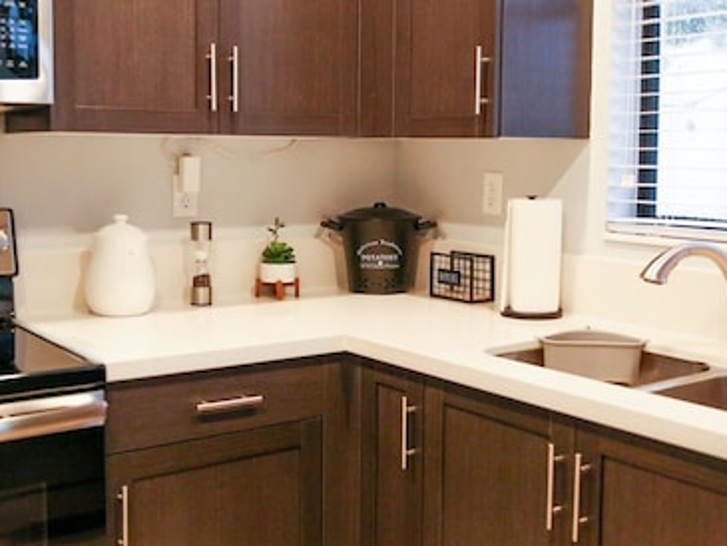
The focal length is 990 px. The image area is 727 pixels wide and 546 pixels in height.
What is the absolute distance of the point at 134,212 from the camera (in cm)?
259

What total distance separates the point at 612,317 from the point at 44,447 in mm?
1372

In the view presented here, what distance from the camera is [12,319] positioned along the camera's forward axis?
7.61 ft

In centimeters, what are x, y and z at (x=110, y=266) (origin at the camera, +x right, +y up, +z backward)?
(-62, 2, -243)

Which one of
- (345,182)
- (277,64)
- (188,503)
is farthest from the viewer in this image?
(345,182)

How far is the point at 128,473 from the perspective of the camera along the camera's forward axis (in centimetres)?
201

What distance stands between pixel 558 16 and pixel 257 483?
1.33 m

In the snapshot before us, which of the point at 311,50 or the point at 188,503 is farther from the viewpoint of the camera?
the point at 311,50

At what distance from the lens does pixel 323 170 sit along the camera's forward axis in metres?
2.95

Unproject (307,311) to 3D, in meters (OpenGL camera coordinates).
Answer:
(-0.15, -0.10, -2.59)

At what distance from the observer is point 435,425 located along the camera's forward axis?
210cm

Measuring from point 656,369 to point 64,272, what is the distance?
4.73 feet

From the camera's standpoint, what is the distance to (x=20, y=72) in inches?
79.7

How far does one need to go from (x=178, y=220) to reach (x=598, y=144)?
3.69ft

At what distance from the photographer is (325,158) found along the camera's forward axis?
2.95 m

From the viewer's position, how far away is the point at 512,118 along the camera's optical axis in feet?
7.79

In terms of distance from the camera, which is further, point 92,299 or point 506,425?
point 92,299

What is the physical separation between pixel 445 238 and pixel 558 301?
1.74ft

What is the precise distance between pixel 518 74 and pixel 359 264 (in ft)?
2.50

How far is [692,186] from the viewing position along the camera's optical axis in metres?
2.38

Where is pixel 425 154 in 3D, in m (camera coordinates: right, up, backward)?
(0.19, 0.36, -3.00)

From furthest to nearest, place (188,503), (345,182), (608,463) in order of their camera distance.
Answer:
(345,182) → (188,503) → (608,463)

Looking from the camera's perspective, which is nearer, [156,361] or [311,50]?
[156,361]
